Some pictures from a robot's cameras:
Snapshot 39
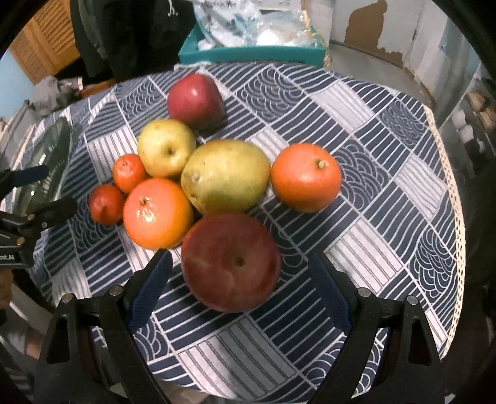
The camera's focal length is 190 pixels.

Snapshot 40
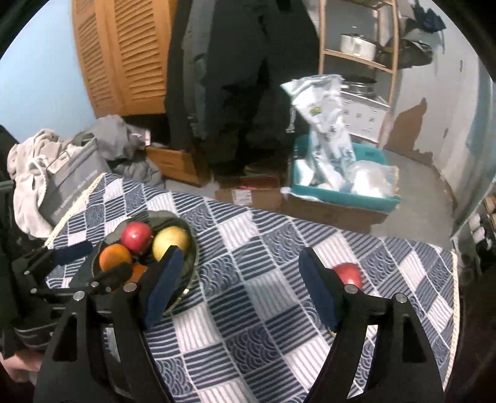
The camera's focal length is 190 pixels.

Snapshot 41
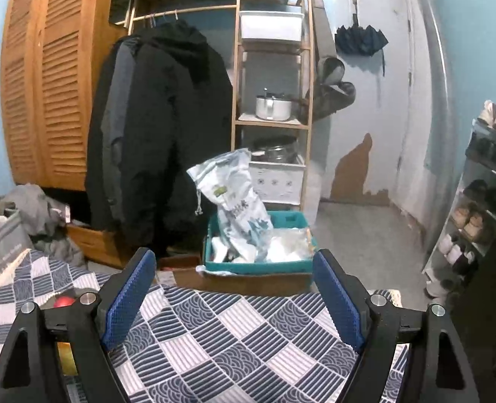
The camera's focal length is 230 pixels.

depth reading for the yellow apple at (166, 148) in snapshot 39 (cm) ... 15.0
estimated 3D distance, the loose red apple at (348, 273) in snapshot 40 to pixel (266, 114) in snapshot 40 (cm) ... 51.7
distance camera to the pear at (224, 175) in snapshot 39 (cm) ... 13.5
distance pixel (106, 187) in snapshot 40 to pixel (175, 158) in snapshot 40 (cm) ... 44.1
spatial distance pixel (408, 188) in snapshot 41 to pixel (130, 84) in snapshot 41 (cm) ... 192.6
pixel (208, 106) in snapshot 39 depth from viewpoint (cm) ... 17.9
